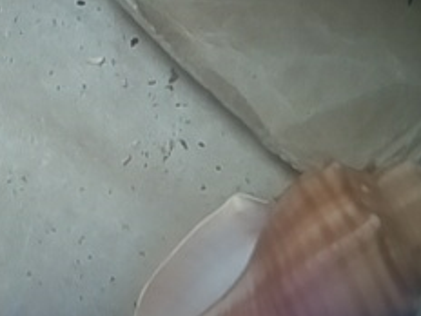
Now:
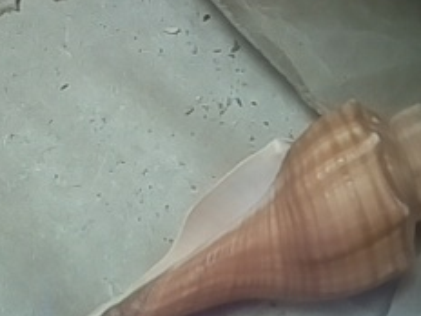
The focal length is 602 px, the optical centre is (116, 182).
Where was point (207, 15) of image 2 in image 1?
[135, 39]
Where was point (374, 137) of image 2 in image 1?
[373, 219]
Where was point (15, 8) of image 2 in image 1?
out of view
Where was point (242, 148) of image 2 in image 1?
[193, 201]
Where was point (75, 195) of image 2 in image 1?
[0, 278]
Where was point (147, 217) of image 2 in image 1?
[91, 295]
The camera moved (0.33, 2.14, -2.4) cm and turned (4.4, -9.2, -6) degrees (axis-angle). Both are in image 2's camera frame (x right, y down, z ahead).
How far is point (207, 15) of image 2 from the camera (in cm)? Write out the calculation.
Match in image 1: (135, 39)
Lens distortion: small
Corrected for the turn = (135, 39) rotated by (-4.4, 9.2, 6) degrees = (245, 93)
Parallax in y = 93 - 15 = 78 px
Pixels from centre = 93 - 182 = -89 px
Depth = (focal length * move down - pixels from centre * move ahead) / parallax = (602 * 2.14 - (-89) * (-2.4)) / 78 = (1288.28 - 213.6) / 78 = 1074.68 / 78 = 13.8 cm
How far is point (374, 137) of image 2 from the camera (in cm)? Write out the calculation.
Match in image 1: (373, 219)
Lens distortion: small
Corrected for the turn = (373, 219) rotated by (-4.4, 9.2, 6) degrees = (491, 306)
Parallax in y = 306 - 137 = 169 px
Pixels from centre = 306 - 182 = 124 px
Depth = (focal length * move down - pixels from centre * move ahead) / parallax = (602 * 2.14 - 124 * (-2.4)) / 169 = (1288.28 - (-297.6)) / 169 = 1585.88 / 169 = 9.4 cm
